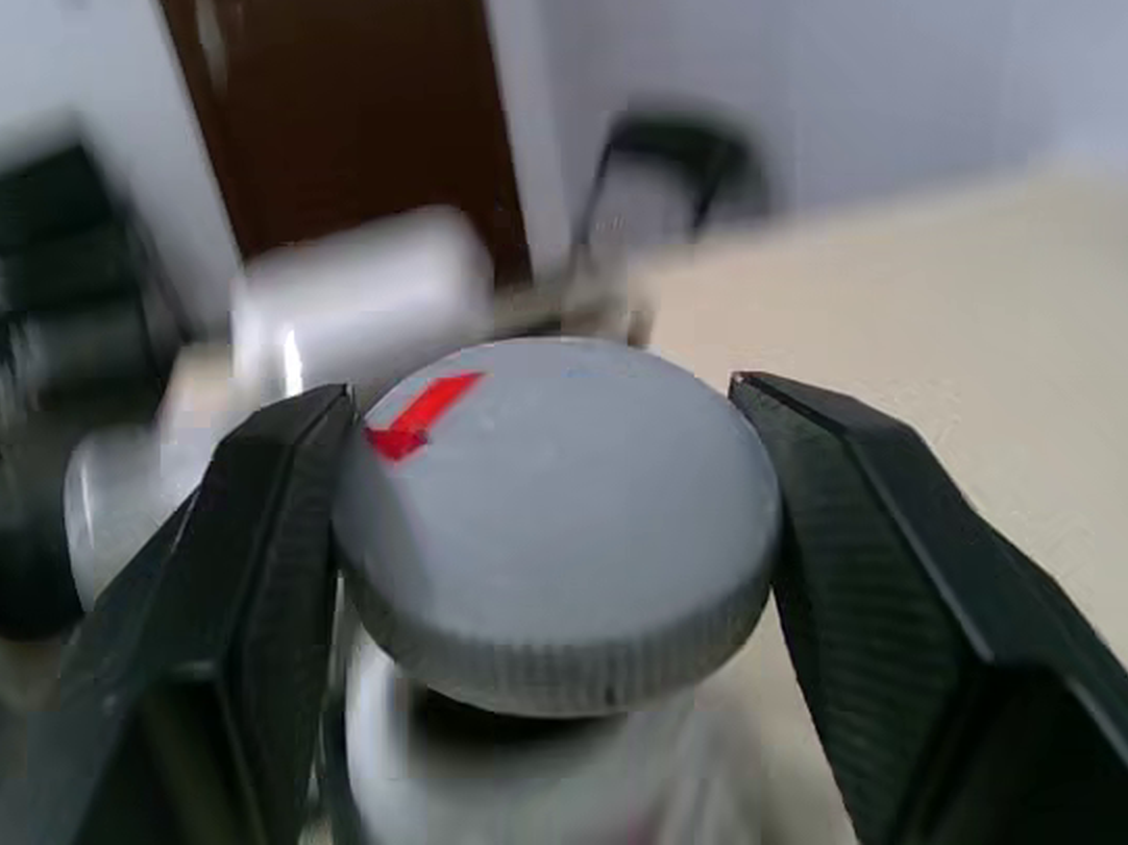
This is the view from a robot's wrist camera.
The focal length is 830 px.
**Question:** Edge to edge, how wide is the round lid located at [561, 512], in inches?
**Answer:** 1.7 in

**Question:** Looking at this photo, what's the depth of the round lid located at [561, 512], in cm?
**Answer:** 8.0 cm

